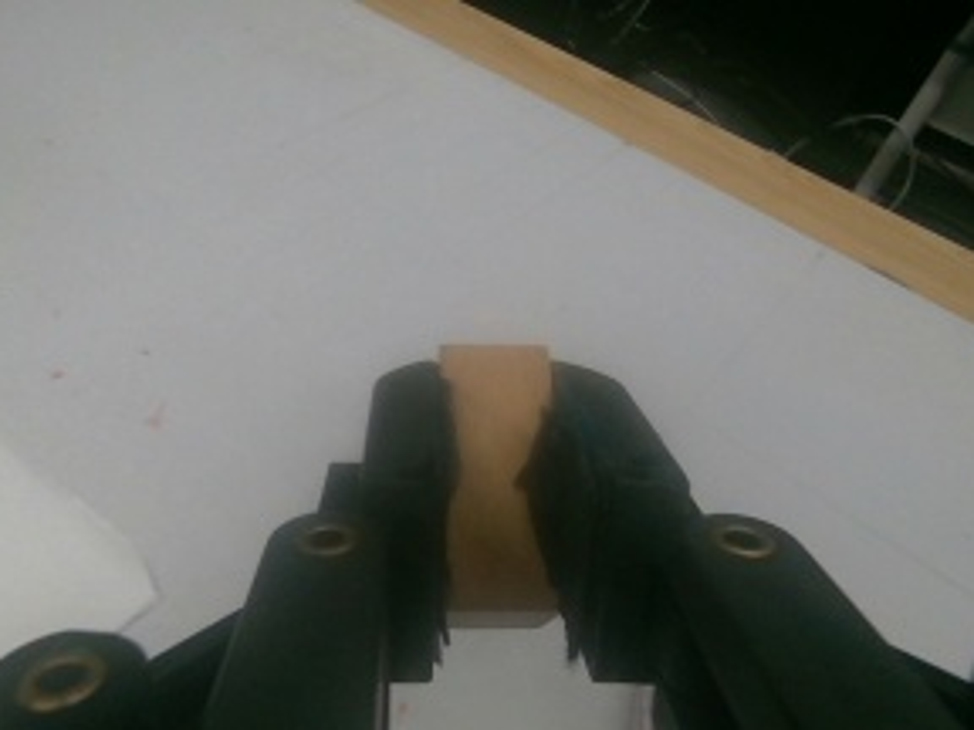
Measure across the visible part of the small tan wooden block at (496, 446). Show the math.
Real size ~ 3.6 cm
Endpoints: (494, 345), (502, 625)
Size in pixels = sqrt((502 - 494)**2 + (625 - 345)**2) = 280 px
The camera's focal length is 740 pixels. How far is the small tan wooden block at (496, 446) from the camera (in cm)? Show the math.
Depth = focal length * real size / size in pixels = 740 * 3.6 / 280 = 9.5 cm
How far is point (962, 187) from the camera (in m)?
1.590
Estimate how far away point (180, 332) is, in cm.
28.9
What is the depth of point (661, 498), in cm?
7.7
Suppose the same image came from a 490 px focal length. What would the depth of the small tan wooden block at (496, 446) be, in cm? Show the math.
Depth = focal length * real size / size in pixels = 490 * 3.6 / 280 = 6.3 cm
